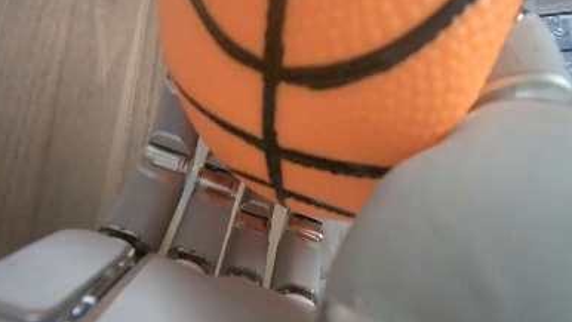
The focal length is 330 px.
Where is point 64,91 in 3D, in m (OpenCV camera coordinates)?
(-0.117, -0.033, 0.173)

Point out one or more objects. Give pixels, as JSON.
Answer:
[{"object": "ball", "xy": [341, 42]}]

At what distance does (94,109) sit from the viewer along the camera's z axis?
0.624ft

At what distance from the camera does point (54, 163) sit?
0.530 feet

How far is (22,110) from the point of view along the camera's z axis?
5.96 inches

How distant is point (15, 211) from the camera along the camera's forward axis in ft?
0.460

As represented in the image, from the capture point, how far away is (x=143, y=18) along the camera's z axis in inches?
9.58

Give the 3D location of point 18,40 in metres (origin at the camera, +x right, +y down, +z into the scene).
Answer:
(-0.124, -0.051, 0.154)

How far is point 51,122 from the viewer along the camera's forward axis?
164mm

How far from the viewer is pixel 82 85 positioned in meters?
0.185

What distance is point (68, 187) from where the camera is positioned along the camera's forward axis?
16.7cm
